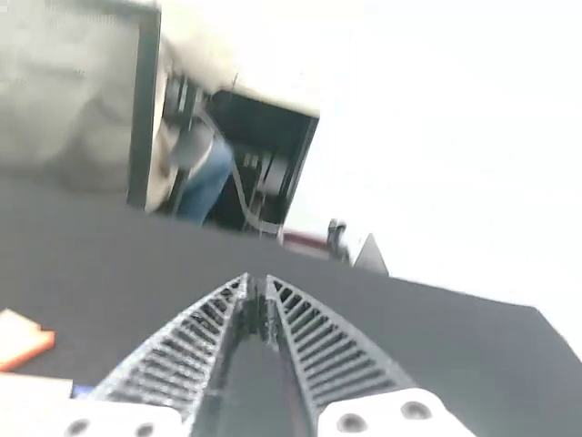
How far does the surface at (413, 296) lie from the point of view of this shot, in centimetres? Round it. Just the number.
51
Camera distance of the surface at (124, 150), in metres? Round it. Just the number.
0.87
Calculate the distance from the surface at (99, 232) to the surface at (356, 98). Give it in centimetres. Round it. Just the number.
119
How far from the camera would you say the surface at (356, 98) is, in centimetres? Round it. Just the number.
147
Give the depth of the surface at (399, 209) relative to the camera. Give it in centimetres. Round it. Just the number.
155
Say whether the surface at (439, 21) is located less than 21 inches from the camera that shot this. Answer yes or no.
no
